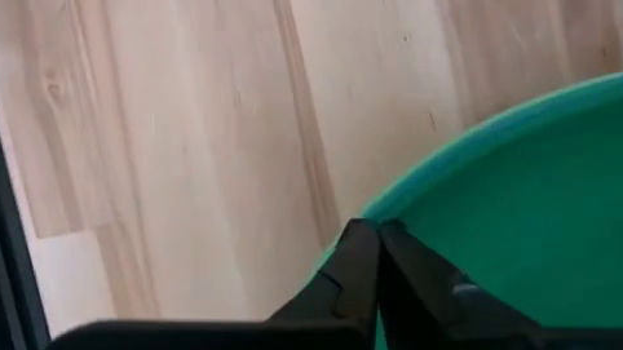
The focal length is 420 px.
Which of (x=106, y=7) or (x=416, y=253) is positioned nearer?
(x=416, y=253)

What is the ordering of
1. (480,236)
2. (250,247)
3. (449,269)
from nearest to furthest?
(449,269), (480,236), (250,247)

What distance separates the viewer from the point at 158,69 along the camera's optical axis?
6.40 inches

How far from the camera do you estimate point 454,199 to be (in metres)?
0.122

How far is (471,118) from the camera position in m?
0.135

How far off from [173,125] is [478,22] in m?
0.116

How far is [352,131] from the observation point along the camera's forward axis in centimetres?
14.6

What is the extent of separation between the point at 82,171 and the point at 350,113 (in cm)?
11.3

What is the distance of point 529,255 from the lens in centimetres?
12.5

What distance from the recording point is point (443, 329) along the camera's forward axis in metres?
0.057

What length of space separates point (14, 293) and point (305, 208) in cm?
13.8

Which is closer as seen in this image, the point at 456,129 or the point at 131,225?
the point at 456,129

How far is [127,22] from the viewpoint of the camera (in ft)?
0.538

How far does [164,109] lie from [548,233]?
142mm

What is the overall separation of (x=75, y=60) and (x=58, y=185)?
5.2 cm

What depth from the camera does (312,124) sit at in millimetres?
149

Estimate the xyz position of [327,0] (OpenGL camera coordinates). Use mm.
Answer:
(6, 61, -144)

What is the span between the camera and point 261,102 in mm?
153

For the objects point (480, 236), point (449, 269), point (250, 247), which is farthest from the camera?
point (250, 247)

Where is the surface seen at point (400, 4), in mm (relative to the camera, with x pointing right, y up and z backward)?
(30, 58, -138)

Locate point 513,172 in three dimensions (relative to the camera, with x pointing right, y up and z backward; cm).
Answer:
(6.1, 0.1, -12.1)

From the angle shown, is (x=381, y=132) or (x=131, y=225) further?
(x=131, y=225)

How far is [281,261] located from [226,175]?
3.8 cm
